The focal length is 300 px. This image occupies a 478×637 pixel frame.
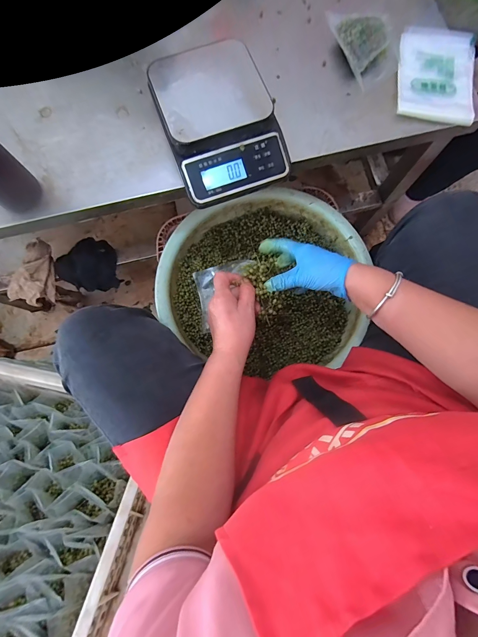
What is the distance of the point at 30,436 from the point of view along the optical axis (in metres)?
0.54

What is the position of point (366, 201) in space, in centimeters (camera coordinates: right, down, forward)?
(29.0, -26.5, 68.0)

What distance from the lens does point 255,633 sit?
0.508 ft

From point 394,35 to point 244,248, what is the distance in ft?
1.29

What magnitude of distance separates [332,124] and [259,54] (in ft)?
0.57

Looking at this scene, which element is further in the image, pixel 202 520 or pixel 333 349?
pixel 333 349

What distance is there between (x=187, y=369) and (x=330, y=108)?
0.45 m

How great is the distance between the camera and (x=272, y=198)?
0.57 m

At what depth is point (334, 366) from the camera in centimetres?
50.3

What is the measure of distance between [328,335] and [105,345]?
0.37 m

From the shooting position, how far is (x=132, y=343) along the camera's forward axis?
1.200 feet

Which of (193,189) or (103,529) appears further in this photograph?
(103,529)

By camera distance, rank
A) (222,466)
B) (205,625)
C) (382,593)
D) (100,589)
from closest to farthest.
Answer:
(382,593) < (205,625) < (222,466) < (100,589)

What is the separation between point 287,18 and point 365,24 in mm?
134

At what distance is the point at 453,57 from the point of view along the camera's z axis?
1.487 ft

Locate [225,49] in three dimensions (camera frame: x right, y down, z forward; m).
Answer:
(-0.019, -0.382, 0.425)

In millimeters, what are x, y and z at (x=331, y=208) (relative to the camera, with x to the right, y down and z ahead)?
(172, -203, 556)

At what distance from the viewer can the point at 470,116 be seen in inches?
17.15

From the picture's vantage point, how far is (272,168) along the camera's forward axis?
42.4 cm

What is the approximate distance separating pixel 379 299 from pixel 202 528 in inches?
12.02

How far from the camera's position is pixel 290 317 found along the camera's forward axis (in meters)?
0.56

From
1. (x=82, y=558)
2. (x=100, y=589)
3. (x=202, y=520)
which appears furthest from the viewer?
(x=82, y=558)

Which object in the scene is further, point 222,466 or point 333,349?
point 333,349
